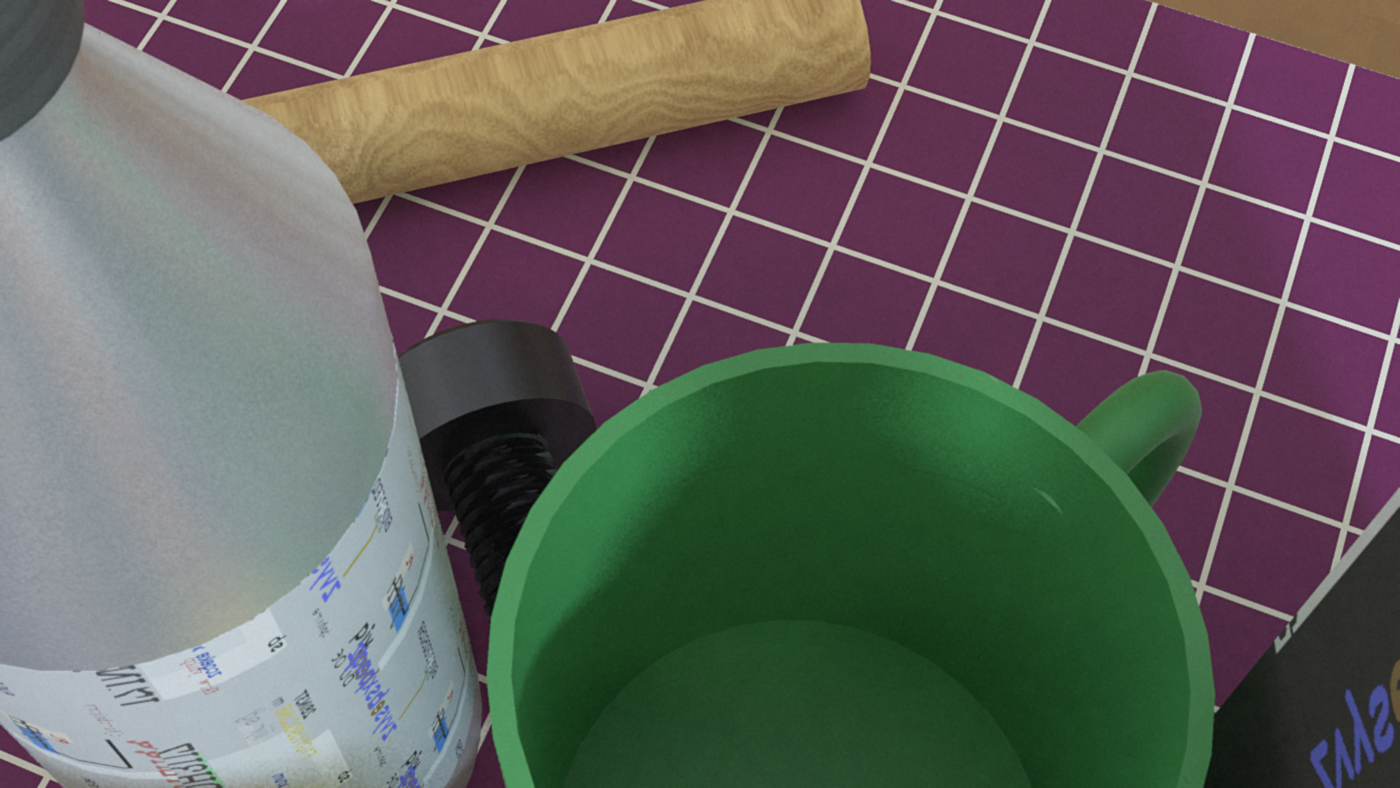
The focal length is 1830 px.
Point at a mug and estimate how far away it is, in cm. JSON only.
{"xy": [856, 588], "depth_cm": 31.4}
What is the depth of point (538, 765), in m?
0.273
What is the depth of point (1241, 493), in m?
0.348
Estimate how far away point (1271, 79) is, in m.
0.396
